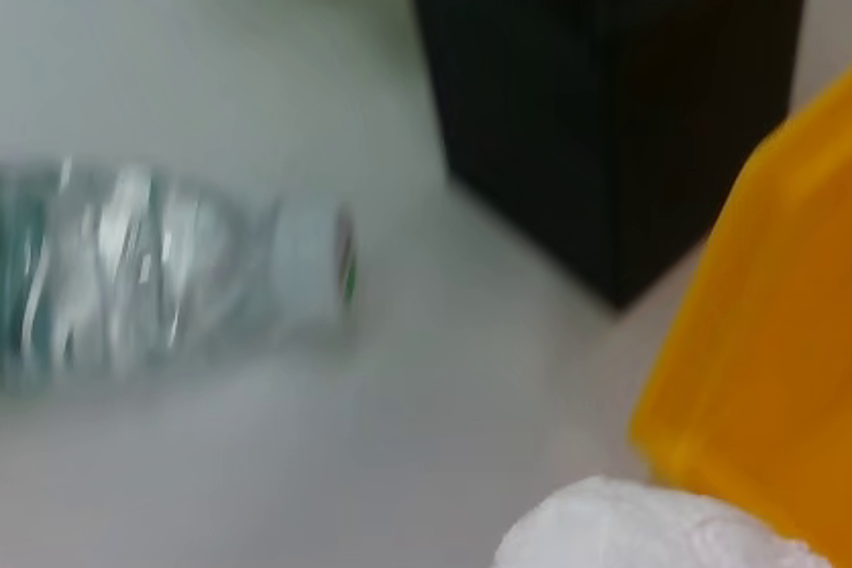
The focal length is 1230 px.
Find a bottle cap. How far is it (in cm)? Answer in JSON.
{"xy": [312, 247], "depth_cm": 32.9}
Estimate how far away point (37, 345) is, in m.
0.331
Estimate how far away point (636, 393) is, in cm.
33.3
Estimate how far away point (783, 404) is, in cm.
29.1
